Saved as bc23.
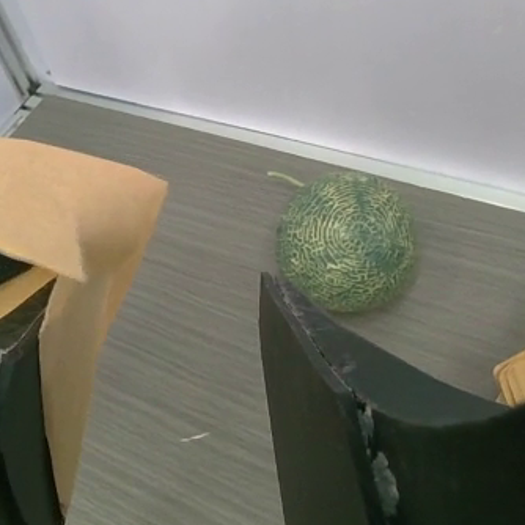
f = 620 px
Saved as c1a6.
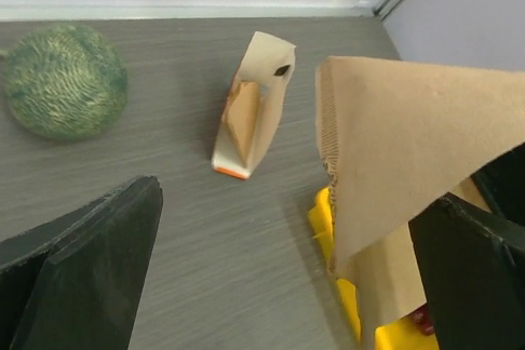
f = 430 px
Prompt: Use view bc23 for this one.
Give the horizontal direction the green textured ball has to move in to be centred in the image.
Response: left

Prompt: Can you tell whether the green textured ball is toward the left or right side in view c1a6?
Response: left

